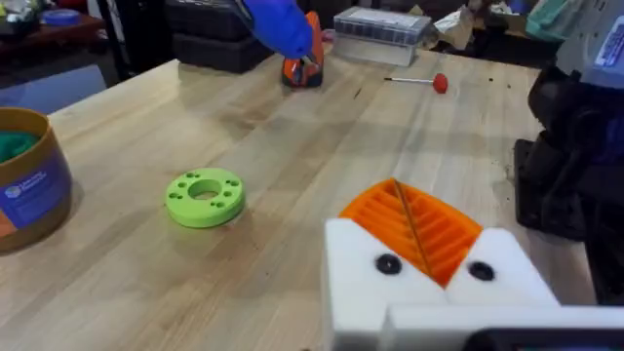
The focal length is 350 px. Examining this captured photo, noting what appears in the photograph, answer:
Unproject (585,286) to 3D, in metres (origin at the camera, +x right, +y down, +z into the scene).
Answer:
(0.271, 0.105, 0.348)

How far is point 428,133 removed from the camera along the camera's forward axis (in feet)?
1.876

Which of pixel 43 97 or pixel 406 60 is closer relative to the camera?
pixel 406 60

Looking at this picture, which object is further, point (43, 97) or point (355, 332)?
point (43, 97)

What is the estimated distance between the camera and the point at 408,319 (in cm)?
8.7

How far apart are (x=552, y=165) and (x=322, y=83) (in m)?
0.436

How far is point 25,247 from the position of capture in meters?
0.358

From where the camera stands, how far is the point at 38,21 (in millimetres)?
1245

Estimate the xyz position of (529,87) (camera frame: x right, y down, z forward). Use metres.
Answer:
(0.461, -0.192, 0.741)

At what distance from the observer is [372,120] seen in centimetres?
60.1

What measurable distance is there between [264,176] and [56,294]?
0.811 ft

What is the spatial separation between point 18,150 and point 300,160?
312 mm

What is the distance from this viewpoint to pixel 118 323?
298 mm

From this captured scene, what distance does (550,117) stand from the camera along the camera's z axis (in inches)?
14.47

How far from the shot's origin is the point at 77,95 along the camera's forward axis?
52.28 inches

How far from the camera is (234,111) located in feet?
1.991

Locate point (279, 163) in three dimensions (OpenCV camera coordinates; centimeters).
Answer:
(-4.1, -2.2, 49.1)

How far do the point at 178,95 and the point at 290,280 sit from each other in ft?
1.488

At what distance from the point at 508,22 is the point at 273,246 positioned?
142.8cm

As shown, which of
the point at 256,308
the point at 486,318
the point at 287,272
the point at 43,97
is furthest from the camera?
the point at 43,97

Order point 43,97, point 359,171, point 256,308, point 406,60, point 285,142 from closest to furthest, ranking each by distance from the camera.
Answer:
point 256,308 < point 359,171 < point 285,142 < point 406,60 < point 43,97

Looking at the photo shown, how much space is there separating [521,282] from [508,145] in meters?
0.512

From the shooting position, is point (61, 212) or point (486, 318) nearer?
point (486, 318)
